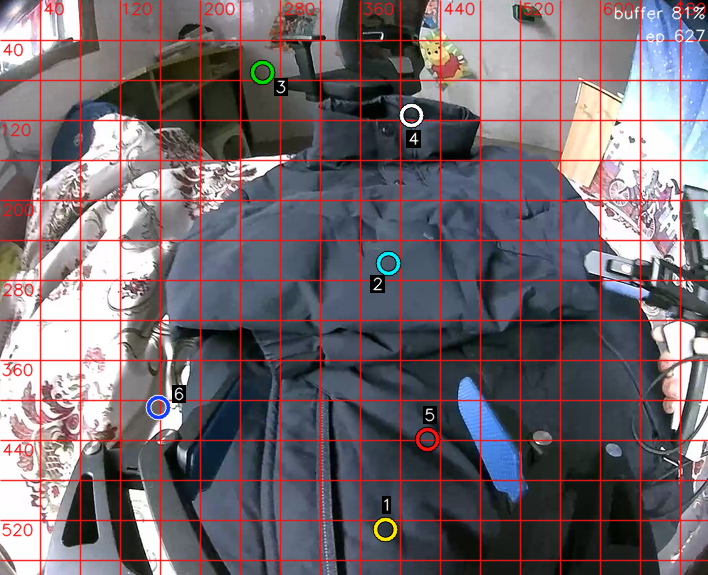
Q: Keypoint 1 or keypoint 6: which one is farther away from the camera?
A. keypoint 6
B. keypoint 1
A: A.
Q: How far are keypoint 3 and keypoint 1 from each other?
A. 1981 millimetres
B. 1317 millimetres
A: A.
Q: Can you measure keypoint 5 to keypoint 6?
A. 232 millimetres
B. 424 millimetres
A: A.
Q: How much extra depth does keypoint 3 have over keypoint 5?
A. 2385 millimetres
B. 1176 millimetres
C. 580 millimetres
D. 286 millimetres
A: B.
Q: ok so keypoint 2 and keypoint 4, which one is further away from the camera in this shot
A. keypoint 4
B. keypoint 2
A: A.
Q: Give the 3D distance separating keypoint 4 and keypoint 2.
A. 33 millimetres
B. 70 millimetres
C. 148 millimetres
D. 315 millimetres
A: D.
